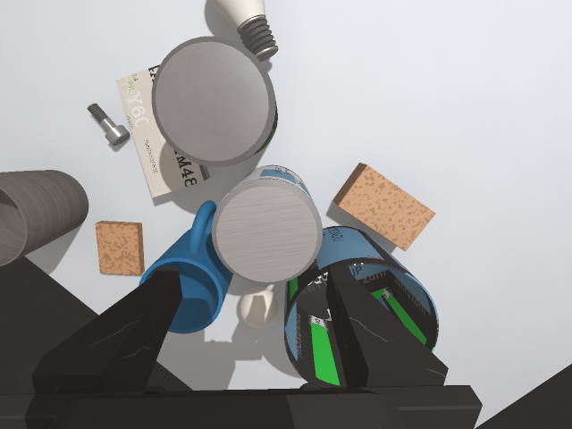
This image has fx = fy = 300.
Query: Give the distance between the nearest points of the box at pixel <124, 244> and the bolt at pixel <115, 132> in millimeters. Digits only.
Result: 76
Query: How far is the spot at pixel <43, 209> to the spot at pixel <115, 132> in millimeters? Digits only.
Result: 85
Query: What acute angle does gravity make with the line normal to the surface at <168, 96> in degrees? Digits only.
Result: 0
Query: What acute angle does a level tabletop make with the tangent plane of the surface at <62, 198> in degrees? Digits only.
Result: 87
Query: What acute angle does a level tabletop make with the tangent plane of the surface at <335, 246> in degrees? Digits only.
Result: 88
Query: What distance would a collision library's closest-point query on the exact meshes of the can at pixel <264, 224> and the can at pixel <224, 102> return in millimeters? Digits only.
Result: 13
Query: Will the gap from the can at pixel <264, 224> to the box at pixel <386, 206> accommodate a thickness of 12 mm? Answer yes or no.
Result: yes
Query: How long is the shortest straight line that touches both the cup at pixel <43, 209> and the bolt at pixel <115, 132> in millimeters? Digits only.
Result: 56
